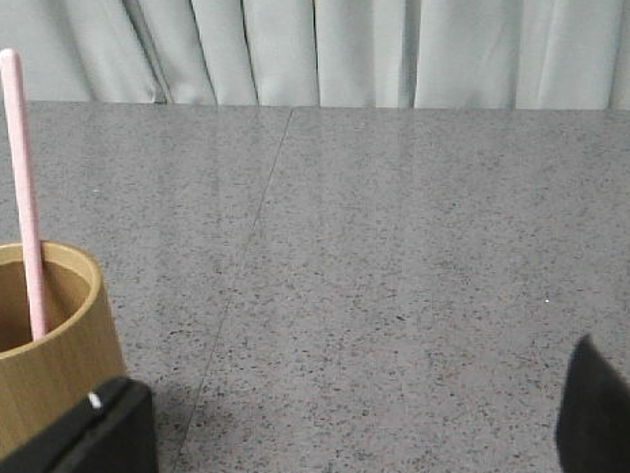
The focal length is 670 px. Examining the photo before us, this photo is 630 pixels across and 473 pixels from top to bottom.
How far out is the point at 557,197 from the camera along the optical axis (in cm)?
58.6

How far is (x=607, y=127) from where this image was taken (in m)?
0.697

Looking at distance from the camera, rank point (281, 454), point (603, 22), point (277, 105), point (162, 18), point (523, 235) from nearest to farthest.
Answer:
point (281, 454) → point (523, 235) → point (603, 22) → point (162, 18) → point (277, 105)

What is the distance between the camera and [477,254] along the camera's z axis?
0.520 meters

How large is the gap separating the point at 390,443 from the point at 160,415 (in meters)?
0.136

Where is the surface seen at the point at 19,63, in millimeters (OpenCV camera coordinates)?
(-135, -79, 314)

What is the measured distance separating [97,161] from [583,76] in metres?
0.513

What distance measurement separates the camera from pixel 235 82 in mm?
760

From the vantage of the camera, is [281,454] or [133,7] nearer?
[281,454]

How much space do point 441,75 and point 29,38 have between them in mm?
459

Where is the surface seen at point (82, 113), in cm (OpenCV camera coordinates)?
(-26.2, -13.8, 76.8)

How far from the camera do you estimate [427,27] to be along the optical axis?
2.303ft

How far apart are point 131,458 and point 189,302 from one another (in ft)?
1.270

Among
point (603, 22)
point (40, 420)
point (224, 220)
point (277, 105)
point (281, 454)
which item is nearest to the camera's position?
point (40, 420)

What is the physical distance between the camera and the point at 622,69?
0.712m

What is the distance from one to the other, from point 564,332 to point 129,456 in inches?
15.53

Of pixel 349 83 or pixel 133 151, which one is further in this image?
pixel 349 83

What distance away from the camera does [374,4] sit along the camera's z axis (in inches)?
27.91

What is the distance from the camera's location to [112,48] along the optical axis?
2.500ft

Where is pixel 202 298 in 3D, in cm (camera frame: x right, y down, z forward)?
(-8.1, 4.5, 49.0)

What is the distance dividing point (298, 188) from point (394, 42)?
22.2 centimetres

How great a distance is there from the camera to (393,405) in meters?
0.399

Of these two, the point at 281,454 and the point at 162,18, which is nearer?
the point at 281,454
